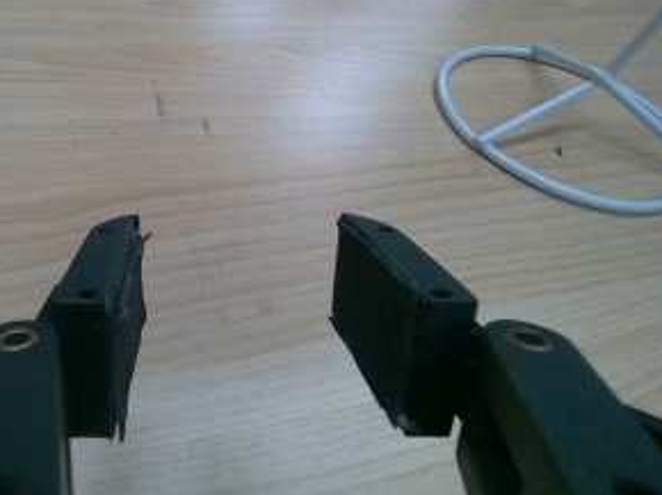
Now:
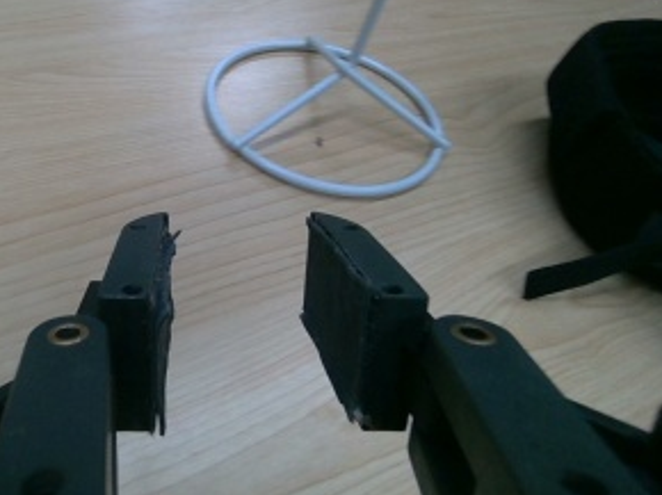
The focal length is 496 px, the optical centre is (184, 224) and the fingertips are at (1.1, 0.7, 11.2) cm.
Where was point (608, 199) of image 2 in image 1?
out of view
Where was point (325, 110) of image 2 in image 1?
[560, 120]
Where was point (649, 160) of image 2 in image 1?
out of view
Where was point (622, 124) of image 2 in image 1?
out of view
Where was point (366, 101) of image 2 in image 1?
[604, 116]
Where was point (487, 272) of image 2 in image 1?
out of view
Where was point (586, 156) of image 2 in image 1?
out of view
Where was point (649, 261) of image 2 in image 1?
out of view
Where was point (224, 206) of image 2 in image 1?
[472, 199]
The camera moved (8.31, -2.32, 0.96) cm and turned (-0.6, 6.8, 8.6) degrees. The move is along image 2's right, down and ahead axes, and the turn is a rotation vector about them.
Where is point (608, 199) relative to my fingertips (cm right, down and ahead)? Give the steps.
Match in image 1: out of view, so can't triangulate
Estimated depth ≈ 22.4 cm
Right of the camera ≈ 19.4 cm
Down from the camera ≈ -1.2 cm
Offset = (right, down, depth) − fingertips = (19.4, -1.2, 22.4) − (1.1, 0.7, 11.2) = (18.3, -1.9, 11.2) cm
Would the fingertips close on that exact spot? no
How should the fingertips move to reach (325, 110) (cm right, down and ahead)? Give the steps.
Match in image 1: (560, 120)
Lens distortion: small
Without the rotation = (560, 120) rotated by (0.6, -6.8, -8.6) degrees = (458, 76)
Disparity in x = 458 − 325 = 133 px
Pixels from centre = 458 − 184 = 274 px
Depth = (focal length × move right − pixels from centre × move ahead) / disparity = (496 × 8.31 − 274 × 0.96) / 133 = (4121.76 − 263.04) / 133 = 3858.72 / 133 = 29.0 cm
Right of the camera = (x − centre x) × depth / focal length = (325 − 184) × 29.0 / 496 = 8.2 cm
Down from the camera = (y − centre y) × depth / focal length = (110 − 224) × 29.0 / 496 = -6.7 cm
Offset = (right, down, depth) − fingertips = (8.2, -6.7, 29.0) − (1.1, 0.7, 11.2) = (7.1, -7.4, 17.8) cm
Would the fingertips close on that exact spot? no
